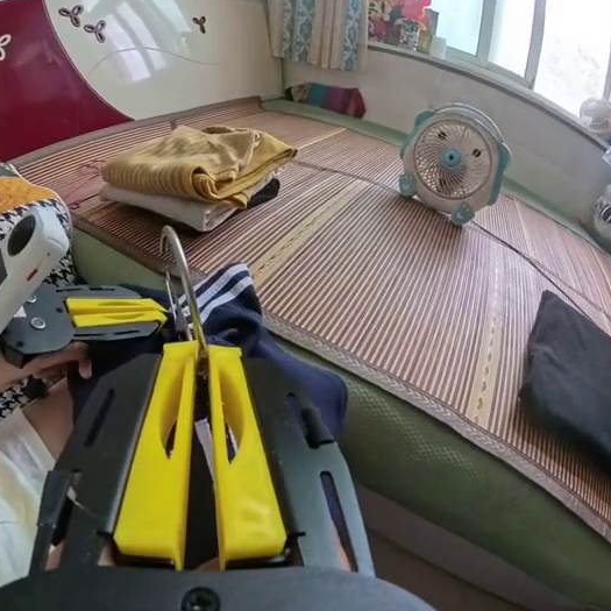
What depth does the camera see the point at <244, 83> at? Reply in plain English. 162.0 centimetres.
Need depth of the point at <469, 142> from the camera. Reply in plain English. Around 87.9 centimetres.
is the point at <405, 300> nearer to camera compared to the point at <76, 84>
(yes/no) yes
In this picture, how far from the camera is the point at <215, 176>? Reply in plain English. That's 59.9 centimetres.
what depth is the point at <476, 484> at
Reply in plain English. Depth: 42.5 centimetres.
Estimate the camera's range to the point at <116, 122>. Reply in plain English. Somewhere near 99.4 centimetres.
Tell me the distance between the point at <476, 484> and the point at <469, 142>. Reply in plain English. They're about 88.9 centimetres apart.
